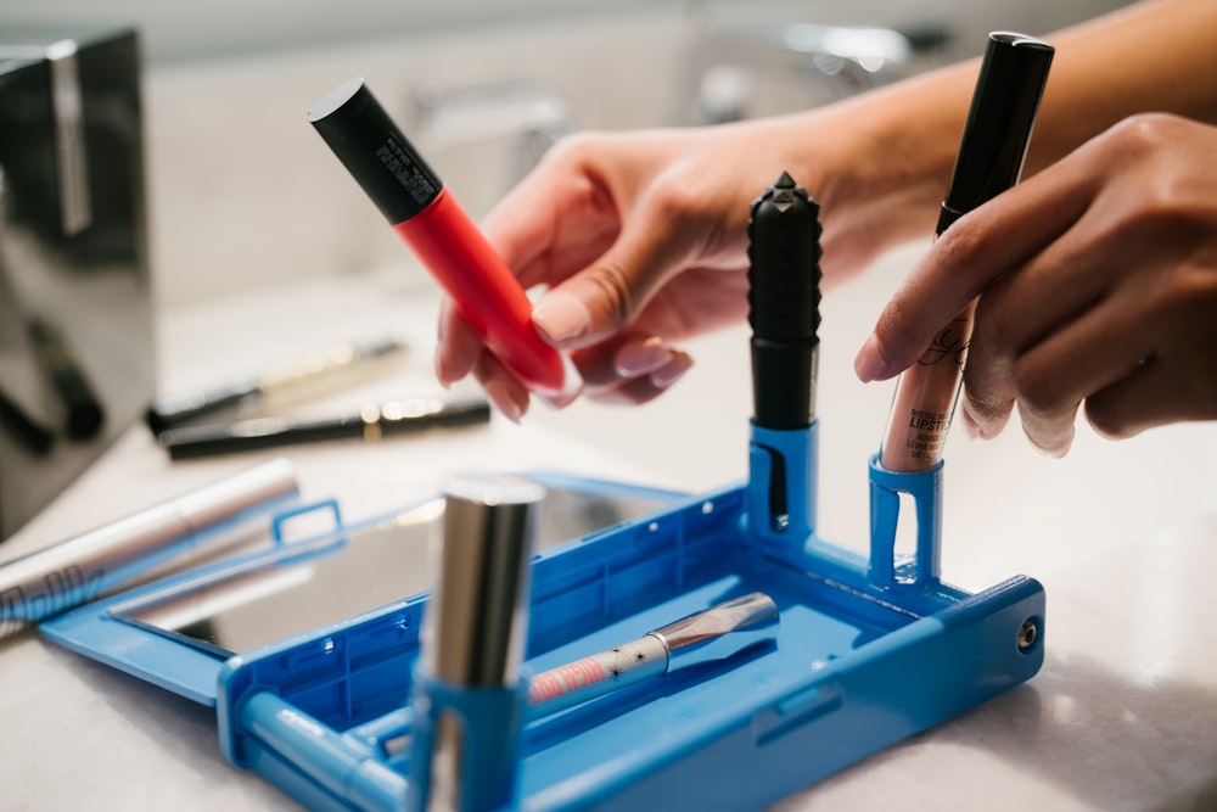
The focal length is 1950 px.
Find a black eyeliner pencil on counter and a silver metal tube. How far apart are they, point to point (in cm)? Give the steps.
Black eyeliner pencil on counter: pixel (325, 430), depth ≈ 68.6 cm
Silver metal tube: pixel (482, 581), depth ≈ 36.9 cm
Offset in the image plane ≈ 8.0 cm
Depth offset = 68.6 − 36.9 = 31.7 cm
Total distance = √(offset in the image plane² + depth offset²) = √(8.0² + 31.7²) = 32.7 cm
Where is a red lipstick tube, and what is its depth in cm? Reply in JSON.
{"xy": [442, 238], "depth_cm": 52.5}
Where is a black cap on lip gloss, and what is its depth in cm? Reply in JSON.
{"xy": [998, 122], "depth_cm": 45.8}
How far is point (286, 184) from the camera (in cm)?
86.9
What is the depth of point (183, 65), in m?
0.85
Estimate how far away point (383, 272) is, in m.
0.93
